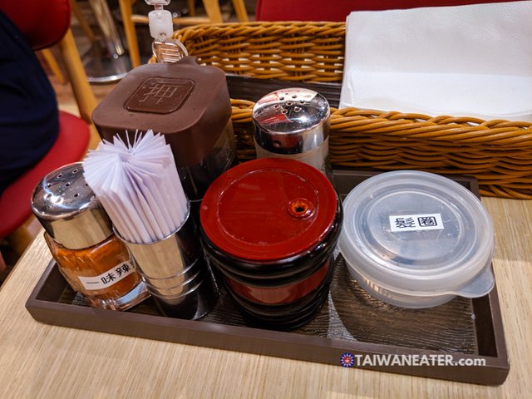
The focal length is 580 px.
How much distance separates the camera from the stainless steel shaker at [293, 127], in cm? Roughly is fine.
approximately 36 cm
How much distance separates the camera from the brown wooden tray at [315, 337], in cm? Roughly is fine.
approximately 36 cm
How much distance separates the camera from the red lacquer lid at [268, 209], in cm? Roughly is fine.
approximately 34 cm
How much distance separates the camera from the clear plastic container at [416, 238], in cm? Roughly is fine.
approximately 37 cm
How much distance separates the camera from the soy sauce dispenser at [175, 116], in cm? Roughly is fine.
approximately 34 cm
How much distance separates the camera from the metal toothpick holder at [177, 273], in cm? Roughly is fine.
approximately 36 cm
